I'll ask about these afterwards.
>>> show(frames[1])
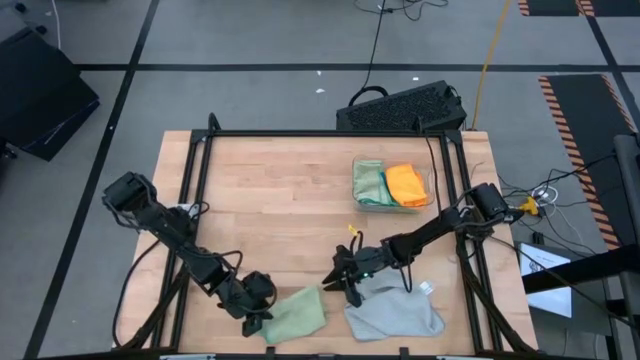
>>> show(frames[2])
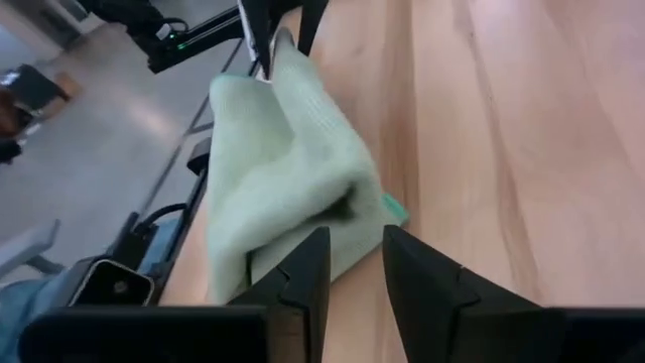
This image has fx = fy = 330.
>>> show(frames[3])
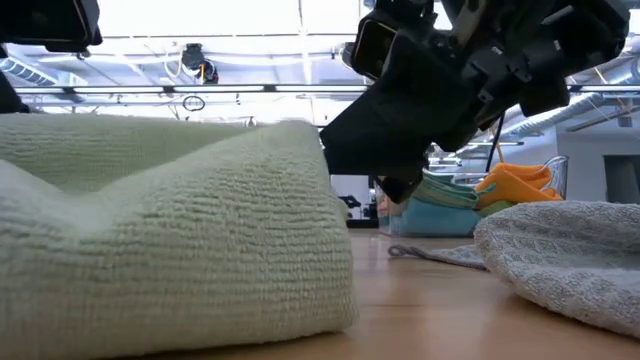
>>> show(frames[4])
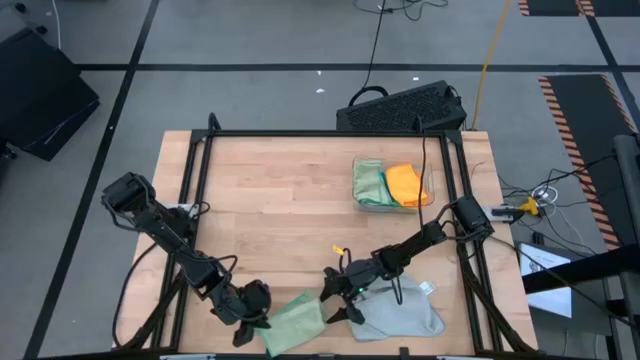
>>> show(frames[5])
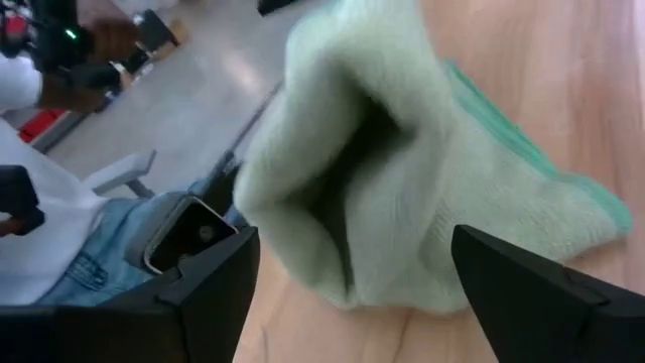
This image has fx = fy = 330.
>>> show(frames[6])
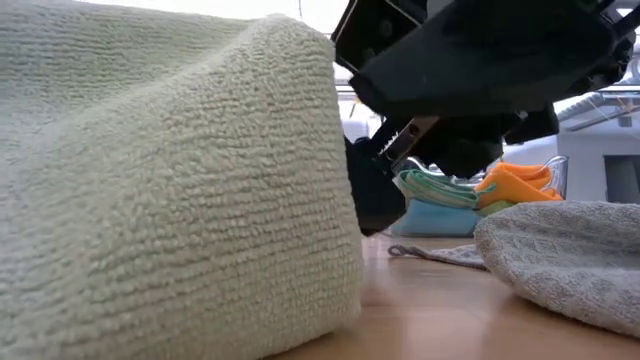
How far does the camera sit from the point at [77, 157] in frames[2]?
About 108.5 inches.
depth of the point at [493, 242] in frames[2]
The camera is 5.9 inches from the point at [493, 242] in frames[2].
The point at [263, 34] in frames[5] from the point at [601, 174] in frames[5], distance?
Close to 131.7 inches.
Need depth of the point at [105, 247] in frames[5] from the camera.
24.6 inches or so.
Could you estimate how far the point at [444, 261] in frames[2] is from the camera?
Its depth is about 3.0 inches.
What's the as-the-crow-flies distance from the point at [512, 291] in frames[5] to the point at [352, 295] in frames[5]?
They're about 2.7 inches apart.
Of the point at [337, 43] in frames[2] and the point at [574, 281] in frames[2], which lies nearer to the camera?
The point at [574, 281] in frames[2] is closer to the camera.
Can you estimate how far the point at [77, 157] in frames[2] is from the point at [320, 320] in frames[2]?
Somewhere around 134.5 inches.
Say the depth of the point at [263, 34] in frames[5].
About 121.5 inches.
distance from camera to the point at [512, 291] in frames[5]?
3.0 inches.
